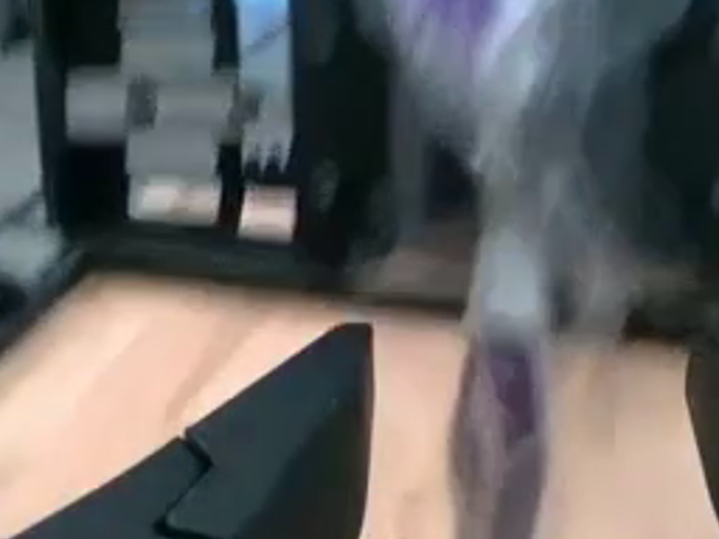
Looking through the camera, point column 341, row 186 is about 149 mm away.
Looking through the camera, point column 262, row 234 is about 707 mm away.
Looking through the camera, point column 355, row 338 is about 102 mm away.
Looking through the camera, point column 599, row 531 is about 452 mm away.
